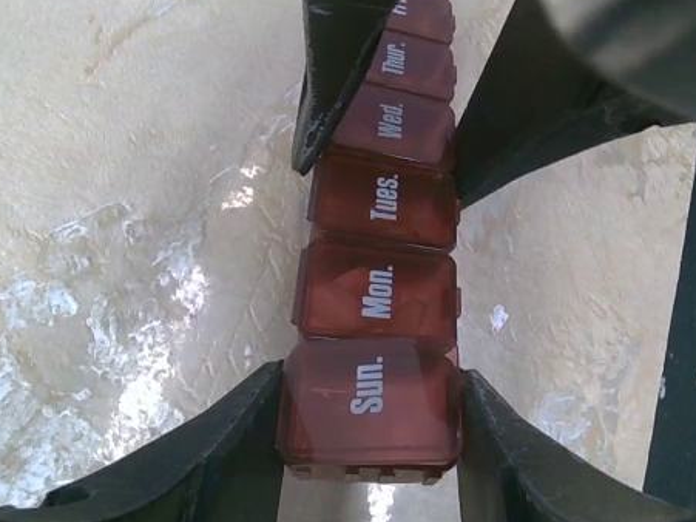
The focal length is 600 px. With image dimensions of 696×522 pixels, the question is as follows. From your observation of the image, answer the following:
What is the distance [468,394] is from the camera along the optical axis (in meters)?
0.124

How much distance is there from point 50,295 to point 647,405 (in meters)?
0.210

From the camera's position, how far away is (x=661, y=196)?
0.818ft

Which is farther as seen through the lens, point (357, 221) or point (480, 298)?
point (480, 298)

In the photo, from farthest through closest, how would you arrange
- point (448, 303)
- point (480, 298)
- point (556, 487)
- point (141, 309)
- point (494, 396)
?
point (480, 298), point (141, 309), point (448, 303), point (494, 396), point (556, 487)

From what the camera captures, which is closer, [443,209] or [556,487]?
[556,487]

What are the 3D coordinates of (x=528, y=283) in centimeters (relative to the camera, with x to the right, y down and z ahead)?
(6.8, 0.8, 22.3)

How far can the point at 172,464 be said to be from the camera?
0.289 feet

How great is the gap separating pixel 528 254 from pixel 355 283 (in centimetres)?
10.5

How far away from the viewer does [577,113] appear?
0.122 meters

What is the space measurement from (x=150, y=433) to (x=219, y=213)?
0.073 meters

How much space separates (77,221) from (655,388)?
8.38 inches

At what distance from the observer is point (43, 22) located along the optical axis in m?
0.217

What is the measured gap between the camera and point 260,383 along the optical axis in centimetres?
13.0

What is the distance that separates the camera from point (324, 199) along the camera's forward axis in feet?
0.526

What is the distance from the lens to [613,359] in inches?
8.65

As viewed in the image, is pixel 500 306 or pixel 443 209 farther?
pixel 500 306

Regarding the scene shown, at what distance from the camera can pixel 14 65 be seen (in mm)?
210

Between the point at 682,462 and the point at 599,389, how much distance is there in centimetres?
4.6

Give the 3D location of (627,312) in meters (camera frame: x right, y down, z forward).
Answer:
(0.110, 0.020, 0.228)

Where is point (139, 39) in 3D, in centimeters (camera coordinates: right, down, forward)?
(-7.3, -7.8, 22.2)

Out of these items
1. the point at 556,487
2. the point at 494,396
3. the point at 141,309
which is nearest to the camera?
the point at 556,487

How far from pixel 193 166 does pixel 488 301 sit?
114 millimetres
